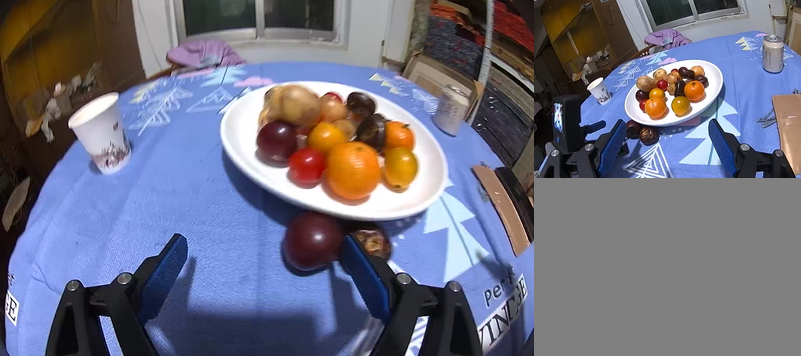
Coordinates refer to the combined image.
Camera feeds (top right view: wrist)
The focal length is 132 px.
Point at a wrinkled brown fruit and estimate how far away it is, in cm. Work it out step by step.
Location: (648, 134)
Endpoints: (639, 136), (659, 136)
Size in the image = 659 - 639 = 20 px
True size ~ 3.8 cm
Depth = focal length * true size / size in the image = 132 * 3.8 / 20 = 25.1 cm
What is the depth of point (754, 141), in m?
0.163
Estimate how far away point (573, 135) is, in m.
0.138
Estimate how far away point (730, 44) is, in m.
0.484
